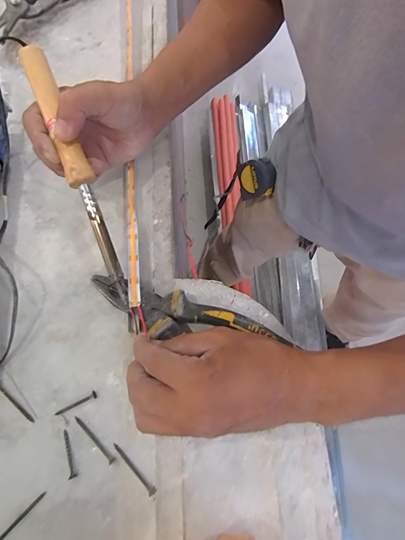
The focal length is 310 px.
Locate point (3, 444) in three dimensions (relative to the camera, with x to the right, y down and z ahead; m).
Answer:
(-0.163, 0.143, 0.254)

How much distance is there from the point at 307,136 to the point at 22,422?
0.457 meters

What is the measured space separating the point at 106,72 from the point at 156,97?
14.4cm

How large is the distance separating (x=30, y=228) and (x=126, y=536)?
0.285 m

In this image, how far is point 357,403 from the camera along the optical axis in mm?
209

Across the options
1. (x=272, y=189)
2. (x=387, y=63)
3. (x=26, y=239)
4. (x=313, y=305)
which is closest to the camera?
(x=387, y=63)

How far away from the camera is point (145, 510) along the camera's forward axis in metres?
0.241

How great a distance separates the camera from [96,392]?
26.8 cm

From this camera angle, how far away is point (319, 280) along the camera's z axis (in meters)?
1.098

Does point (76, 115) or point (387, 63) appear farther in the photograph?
point (76, 115)

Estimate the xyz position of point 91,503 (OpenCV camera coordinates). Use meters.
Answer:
(-0.086, 0.182, 0.241)

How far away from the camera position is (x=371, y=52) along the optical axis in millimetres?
197

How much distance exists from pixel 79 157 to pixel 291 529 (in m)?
0.339

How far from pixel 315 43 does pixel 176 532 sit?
1.254 feet

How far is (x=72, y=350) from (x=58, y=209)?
0.147 metres

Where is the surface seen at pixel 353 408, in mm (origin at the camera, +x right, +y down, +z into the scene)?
(102, 93, 210)

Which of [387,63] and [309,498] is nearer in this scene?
[387,63]

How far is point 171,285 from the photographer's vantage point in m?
0.303

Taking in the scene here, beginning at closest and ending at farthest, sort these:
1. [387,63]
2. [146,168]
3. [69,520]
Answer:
[387,63] < [69,520] < [146,168]

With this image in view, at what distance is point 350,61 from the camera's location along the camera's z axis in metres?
0.212

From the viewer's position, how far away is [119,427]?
0.261m

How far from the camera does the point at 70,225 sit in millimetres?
321

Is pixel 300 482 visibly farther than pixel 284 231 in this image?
No
